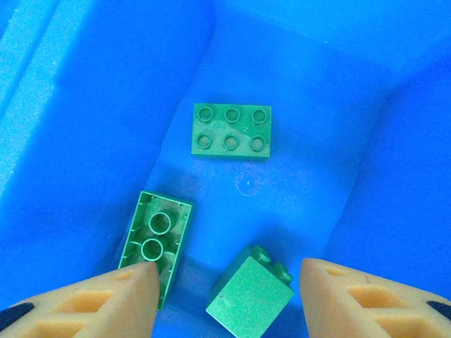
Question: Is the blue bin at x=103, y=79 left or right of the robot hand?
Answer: left

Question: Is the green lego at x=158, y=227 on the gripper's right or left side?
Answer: left

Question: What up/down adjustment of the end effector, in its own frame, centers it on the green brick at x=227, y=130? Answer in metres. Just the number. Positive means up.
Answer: 0.022

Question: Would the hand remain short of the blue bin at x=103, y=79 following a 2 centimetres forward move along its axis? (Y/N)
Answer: Y

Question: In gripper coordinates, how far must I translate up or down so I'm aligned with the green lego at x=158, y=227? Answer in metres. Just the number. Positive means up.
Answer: -0.030

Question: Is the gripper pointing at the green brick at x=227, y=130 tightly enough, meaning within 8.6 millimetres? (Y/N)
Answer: N

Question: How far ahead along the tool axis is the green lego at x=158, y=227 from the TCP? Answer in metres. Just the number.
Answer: 0.065

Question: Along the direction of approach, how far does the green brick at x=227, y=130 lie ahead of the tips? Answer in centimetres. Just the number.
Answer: 9.3

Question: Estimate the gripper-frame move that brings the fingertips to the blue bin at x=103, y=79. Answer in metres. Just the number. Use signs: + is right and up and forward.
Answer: [-0.046, 0.059, 0.035]

